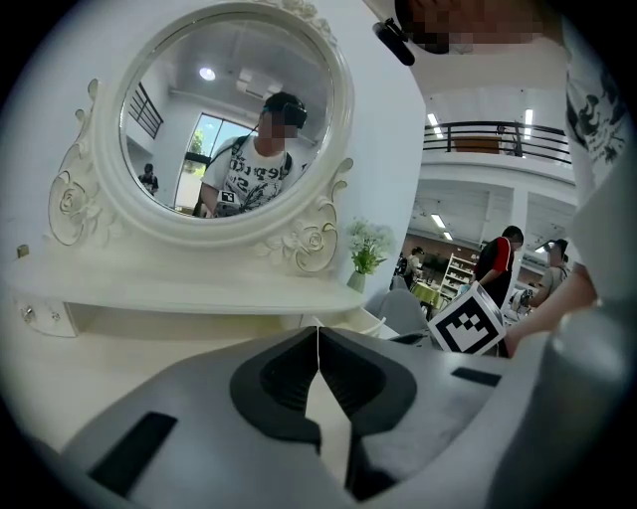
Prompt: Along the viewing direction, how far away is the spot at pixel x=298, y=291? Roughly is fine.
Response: 0.30 m.

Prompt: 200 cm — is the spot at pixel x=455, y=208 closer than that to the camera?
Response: No.

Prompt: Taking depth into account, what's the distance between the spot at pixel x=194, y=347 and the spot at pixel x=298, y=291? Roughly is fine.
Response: 0.21 m.

